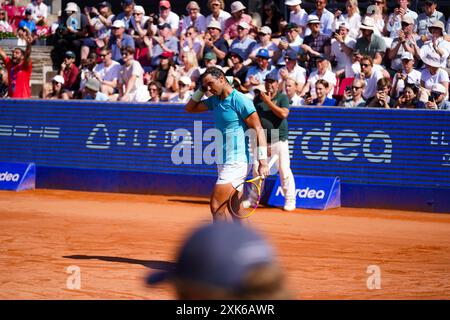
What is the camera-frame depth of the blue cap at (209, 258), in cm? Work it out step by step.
Opposite edges: (145, 281), (274, 252)
Physical size parallel to the image plane ~ 32.6 cm
Size in the image = sqrt((274 - 145)**2 + (281 - 252)**2) = 132 px
Focal length ~ 880 px
Distance from the camera = focal length * physical size / size in the image = 880 * 32.6 / 132 = 217.3 cm
